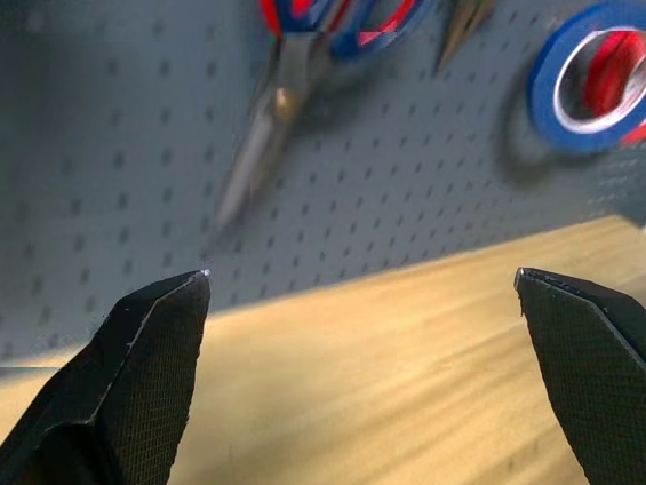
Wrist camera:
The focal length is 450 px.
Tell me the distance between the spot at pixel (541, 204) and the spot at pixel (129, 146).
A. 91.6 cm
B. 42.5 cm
B

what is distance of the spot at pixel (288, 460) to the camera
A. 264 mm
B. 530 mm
A

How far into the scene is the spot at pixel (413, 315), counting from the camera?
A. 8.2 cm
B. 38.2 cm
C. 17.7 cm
B

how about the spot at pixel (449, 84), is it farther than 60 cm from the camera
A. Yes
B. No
B

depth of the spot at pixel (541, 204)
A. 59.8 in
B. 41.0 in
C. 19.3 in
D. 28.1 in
C

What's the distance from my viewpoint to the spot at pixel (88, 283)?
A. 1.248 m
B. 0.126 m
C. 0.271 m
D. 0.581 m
C

